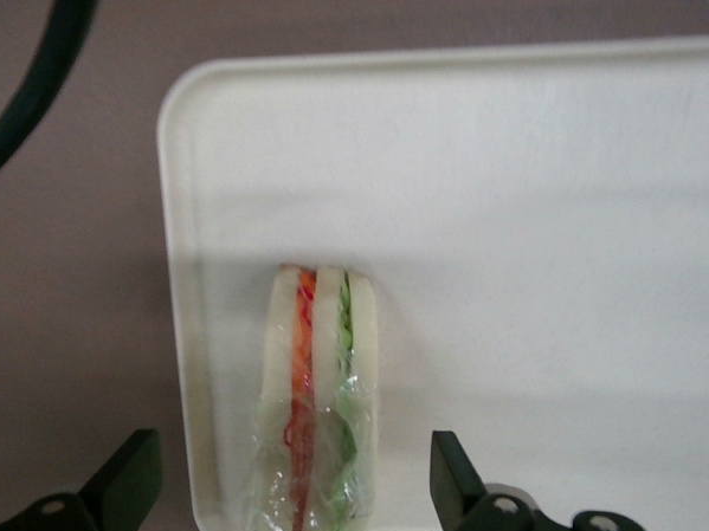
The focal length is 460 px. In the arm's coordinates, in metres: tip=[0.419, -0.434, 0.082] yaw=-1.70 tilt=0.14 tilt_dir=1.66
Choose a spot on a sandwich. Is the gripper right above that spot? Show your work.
Sandwich: pixel (318, 389)
Spot straight below the gripper: (313, 403)
Offset right in the image: about 0.002 m
Offset up in the image: about 0.005 m
Image right, in the arm's axes = (cos(yaw), sin(yaw)) = (cos(-1.70), sin(-1.70)) = (-0.129, -0.992)
Image up, in the arm's axes = (-sin(yaw), cos(yaw)) = (0.992, -0.129)
Move = offset right * image right + offset up * image up = 0.002 * (-0.129, -0.992) + 0.005 * (0.992, -0.129) = (0.005, -0.003) m
Goal = tip + move = (0.419, -0.434) + (0.005, -0.003) = (0.424, -0.437) m
Length of the move = sqrt(0.005^2 + (-0.003)^2) = 0.006 m
Lined up (within 0.02 m)? 0.006 < 0.02, so yes
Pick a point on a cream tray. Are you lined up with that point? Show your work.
Cream tray: pixel (521, 213)
Spot straight below the gripper: (313, 403)
Offset right in the image: about 0.090 m
Offset up in the image: about 0.075 m
Image right, in the arm's axes = (cos(yaw), sin(yaw)) = (cos(-1.70), sin(-1.70)) = (-0.129, -0.992)
Image up, in the arm's axes = (-sin(yaw), cos(yaw)) = (0.992, -0.129)
Move = offset right * image right + offset up * image up = 0.090 * (-0.129, -0.992) + 0.075 * (0.992, -0.129) = (0.063, -0.099) m
Goal = tip + move = (0.419, -0.434) + (0.063, -0.099) = (0.482, -0.533) m
Length of the move = sqrt(0.063^2 + (-0.099)^2) = 0.117 m
Lined up (within 0.02 m)? 0.117 >= 0.02, so no
